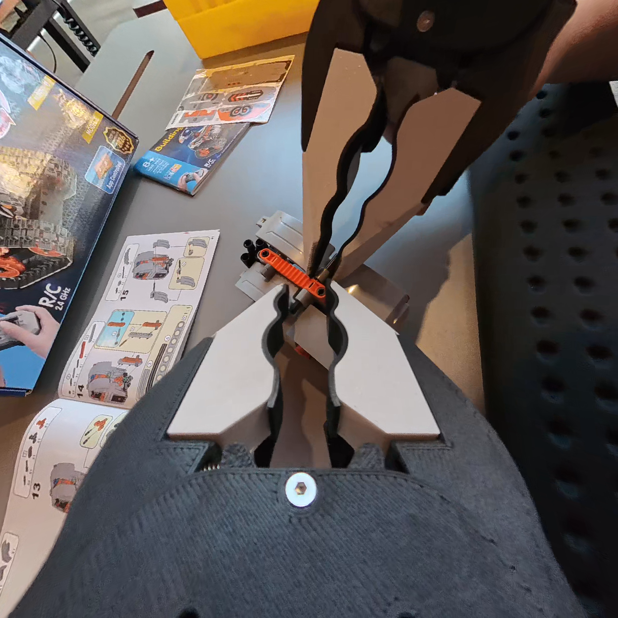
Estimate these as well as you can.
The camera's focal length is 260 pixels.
**Question:** What's the spatial distance between the point at (323, 473) and the point at (304, 211), in cm? Digits only.
**Answer:** 13

**Question:** What's the spatial distance between the point at (49, 616) and the point at (520, 445), in cm? Digits only.
**Answer:** 19

**Question:** What's the spatial distance between the point at (444, 261) and the point at (433, 234), in cm? Digits only.
**Answer:** 3

**Question:** Could you estimate how far the point at (444, 261) is from the camera, in cm? Digits only.
**Answer:** 20

**Question:** Need depth of the point at (433, 234) from the camera. Give it in cm. Digits only.
**Answer:** 22

